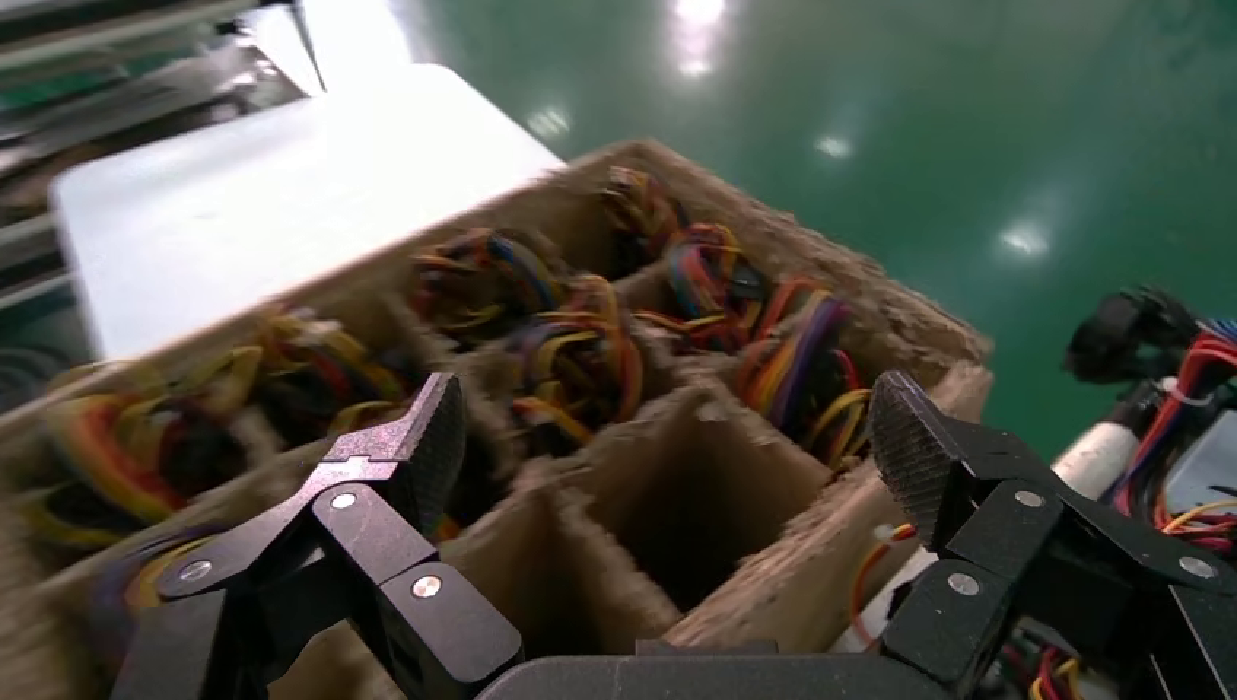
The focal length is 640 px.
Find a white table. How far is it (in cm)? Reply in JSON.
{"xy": [279, 188], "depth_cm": 83.6}
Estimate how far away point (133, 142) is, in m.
1.374
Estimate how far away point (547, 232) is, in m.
0.412
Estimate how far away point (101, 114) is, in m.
1.439
